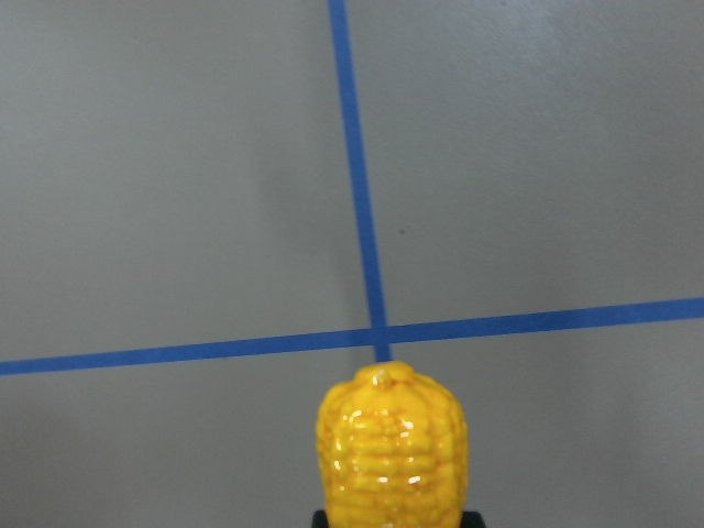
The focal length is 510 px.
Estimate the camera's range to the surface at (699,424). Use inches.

10.7 in.

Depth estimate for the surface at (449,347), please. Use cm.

30.4 cm.

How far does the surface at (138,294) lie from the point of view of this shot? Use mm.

362 mm.

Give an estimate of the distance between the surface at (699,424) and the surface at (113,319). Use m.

0.376 m.

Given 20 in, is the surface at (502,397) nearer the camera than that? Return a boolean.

True

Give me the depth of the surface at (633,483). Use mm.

282 mm.

